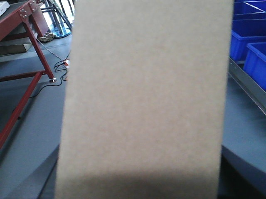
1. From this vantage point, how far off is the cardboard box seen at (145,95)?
About 71 mm
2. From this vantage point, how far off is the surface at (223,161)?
About 86 mm
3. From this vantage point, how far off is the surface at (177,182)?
About 72 mm
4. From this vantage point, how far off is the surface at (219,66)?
About 73 mm
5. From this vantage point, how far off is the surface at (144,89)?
About 71 mm
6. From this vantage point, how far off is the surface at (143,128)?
About 72 mm
